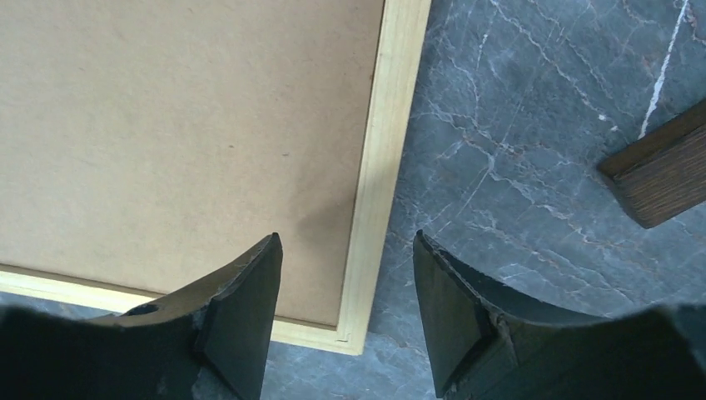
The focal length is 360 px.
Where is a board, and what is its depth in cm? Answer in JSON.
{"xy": [204, 117], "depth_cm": 15.4}
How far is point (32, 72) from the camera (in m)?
0.15
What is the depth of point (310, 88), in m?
0.14
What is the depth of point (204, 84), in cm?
14.9
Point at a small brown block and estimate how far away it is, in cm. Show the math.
Pixel: (653, 172)
Endpoints: (651, 133), (694, 205)
Span in pixels = √((694 - 651)² + (205 - 133)²) = 84 px
Actual span ≈ 3.2 cm
Distance from the camera = focal length · actual span / span in pixels = 360 · 3.2 / 84 = 13.7 cm
